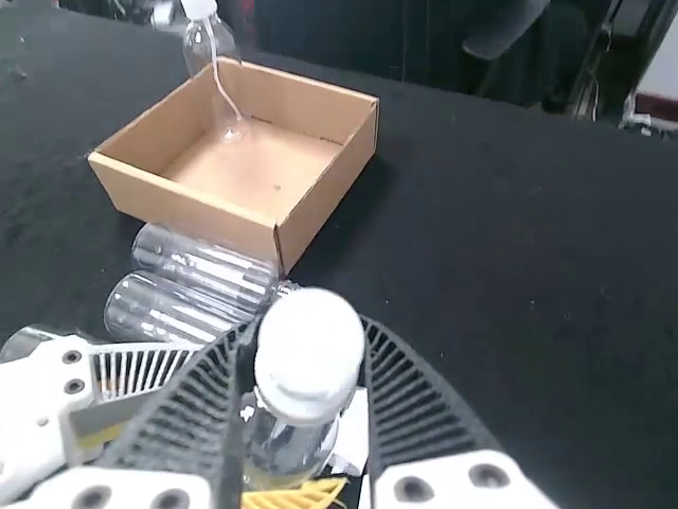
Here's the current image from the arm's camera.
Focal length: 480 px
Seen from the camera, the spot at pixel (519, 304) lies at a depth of 285 millimeters.
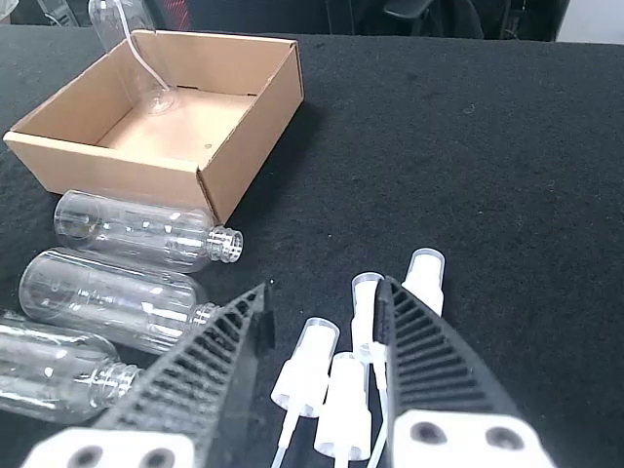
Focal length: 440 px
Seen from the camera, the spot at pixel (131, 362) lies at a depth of 222 millimeters.
